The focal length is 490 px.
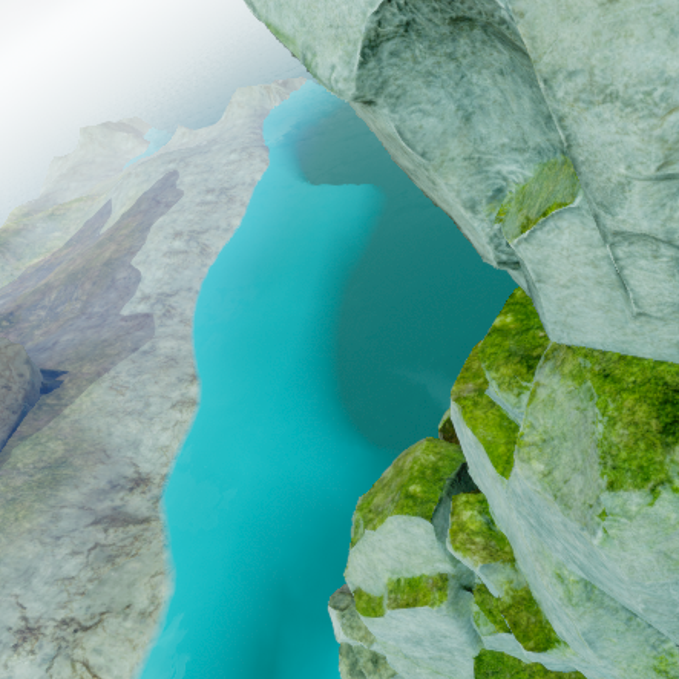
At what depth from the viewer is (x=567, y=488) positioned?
14.2 ft

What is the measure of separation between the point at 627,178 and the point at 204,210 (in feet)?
158

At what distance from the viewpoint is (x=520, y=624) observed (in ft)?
24.1

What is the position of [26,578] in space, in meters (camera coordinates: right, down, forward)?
(-14.05, 10.72, 22.80)

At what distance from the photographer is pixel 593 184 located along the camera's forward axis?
2.49m

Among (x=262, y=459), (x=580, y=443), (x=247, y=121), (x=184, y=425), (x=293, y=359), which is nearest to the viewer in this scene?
(x=580, y=443)

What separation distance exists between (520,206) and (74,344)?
38.1 metres

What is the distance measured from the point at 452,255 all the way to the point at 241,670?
34857 mm

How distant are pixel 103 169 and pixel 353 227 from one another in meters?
56.3

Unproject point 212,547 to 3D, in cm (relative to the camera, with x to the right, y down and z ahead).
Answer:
(-616, 1009, 2437)

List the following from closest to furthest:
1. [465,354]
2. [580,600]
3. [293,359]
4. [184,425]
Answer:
[580,600], [184,425], [293,359], [465,354]

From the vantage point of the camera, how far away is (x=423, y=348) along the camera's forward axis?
3889 centimetres

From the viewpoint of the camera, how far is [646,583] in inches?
154

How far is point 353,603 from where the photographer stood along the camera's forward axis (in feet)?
48.3

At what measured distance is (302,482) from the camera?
84.6 feet

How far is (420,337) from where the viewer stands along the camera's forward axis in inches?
1561

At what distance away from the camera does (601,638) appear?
6.00m

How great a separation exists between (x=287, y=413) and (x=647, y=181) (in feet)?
90.1

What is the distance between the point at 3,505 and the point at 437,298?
3248 cm

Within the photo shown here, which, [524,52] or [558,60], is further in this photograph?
[524,52]

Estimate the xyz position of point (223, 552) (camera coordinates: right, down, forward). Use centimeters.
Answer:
(-561, 1025, 2423)

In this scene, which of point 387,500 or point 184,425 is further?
point 184,425

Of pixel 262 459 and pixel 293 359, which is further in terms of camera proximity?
pixel 293 359
